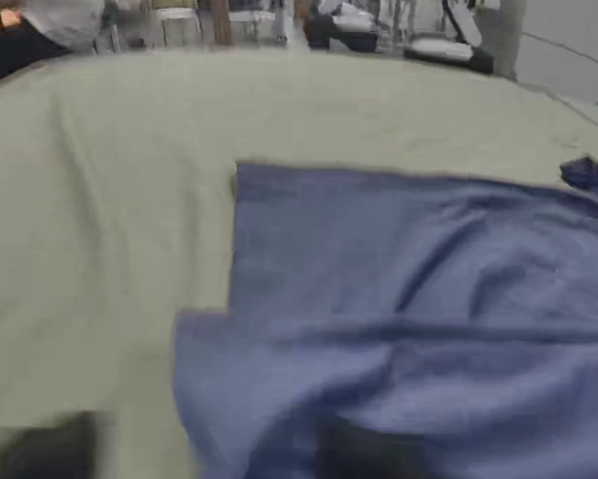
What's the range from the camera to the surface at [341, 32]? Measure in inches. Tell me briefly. In camera coordinates, the surface at [341, 32] has a depth of 131.5 in.
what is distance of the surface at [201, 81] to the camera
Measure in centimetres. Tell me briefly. The surface at [201, 81] is at a depth of 71.6 cm.
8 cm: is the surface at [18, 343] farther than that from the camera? Yes.
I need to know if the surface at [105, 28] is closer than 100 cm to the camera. No.
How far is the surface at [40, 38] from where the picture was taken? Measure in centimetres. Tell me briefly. The surface at [40, 38] is at a depth of 109.2 cm.
